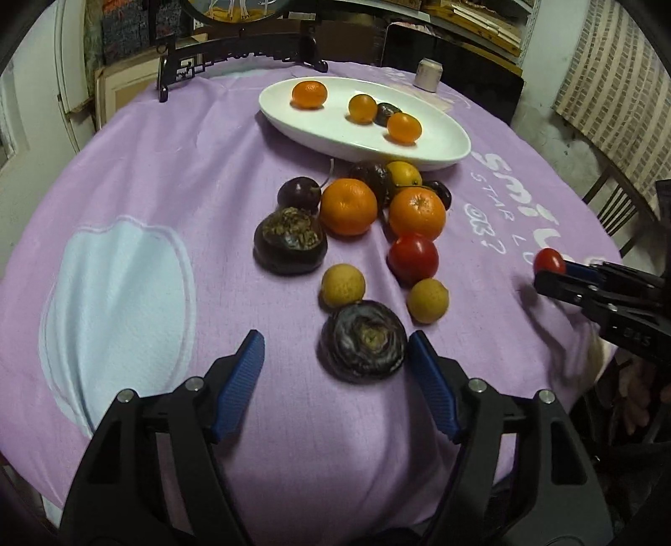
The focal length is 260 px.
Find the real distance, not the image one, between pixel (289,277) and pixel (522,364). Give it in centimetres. 16.1
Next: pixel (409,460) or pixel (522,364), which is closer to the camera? pixel (409,460)
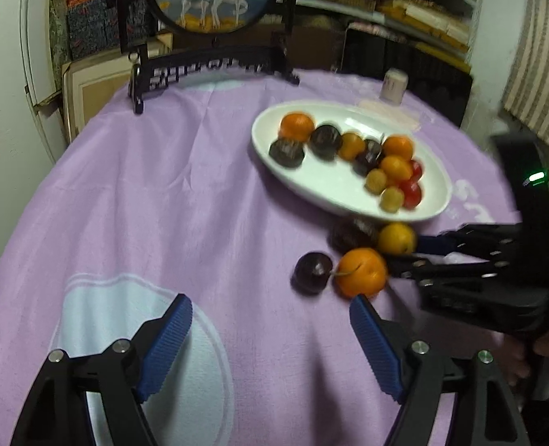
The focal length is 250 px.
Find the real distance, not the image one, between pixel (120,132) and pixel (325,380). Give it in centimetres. 42.4
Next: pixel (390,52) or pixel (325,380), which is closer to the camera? pixel (325,380)
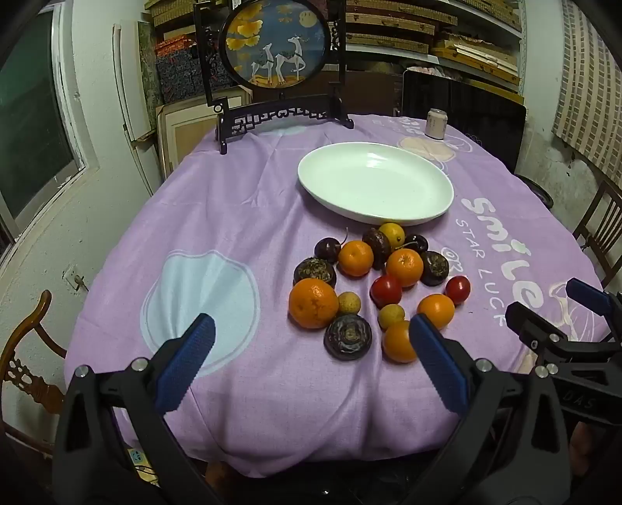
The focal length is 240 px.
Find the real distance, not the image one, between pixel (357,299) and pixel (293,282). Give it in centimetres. 7.1
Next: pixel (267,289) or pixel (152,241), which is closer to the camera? pixel (267,289)
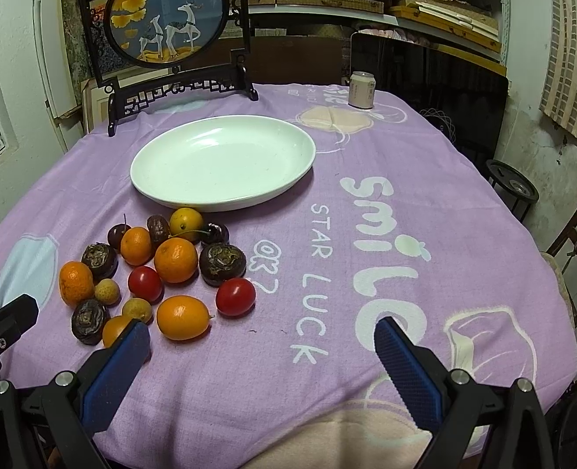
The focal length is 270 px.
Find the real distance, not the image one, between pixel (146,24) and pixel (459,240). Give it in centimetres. 74.5
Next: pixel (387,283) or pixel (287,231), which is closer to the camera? pixel (387,283)
